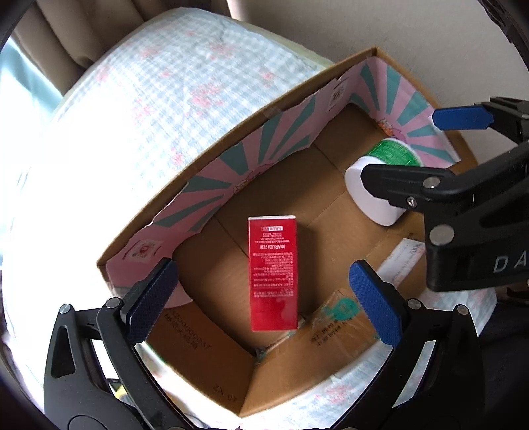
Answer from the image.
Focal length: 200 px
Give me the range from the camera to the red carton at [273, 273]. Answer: 0.161 m.
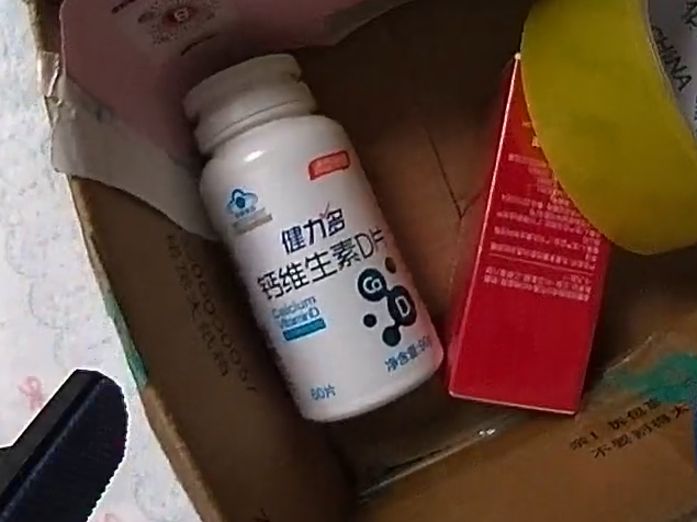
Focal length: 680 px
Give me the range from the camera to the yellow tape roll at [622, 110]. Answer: 0.170 m.
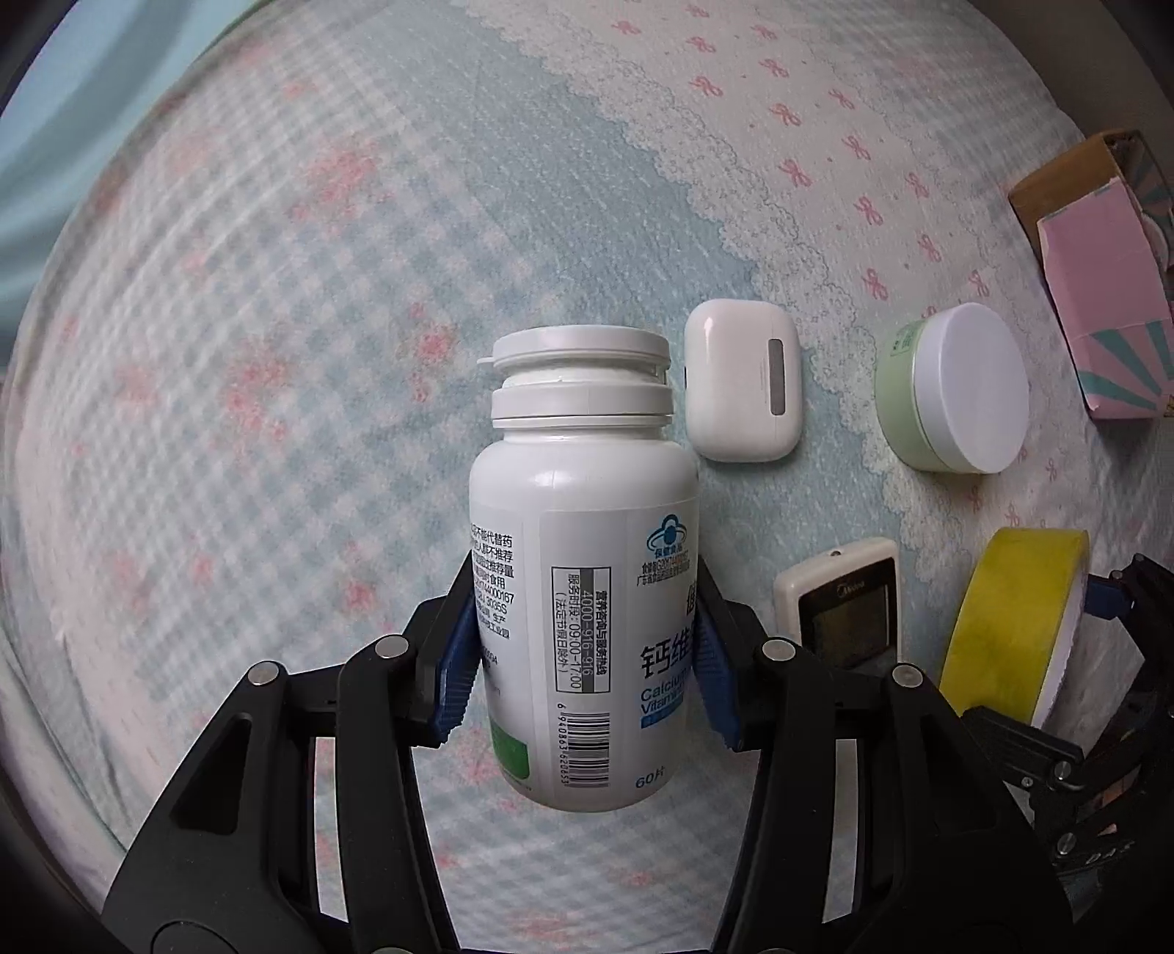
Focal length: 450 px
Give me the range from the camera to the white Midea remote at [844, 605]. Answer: 0.147 m.
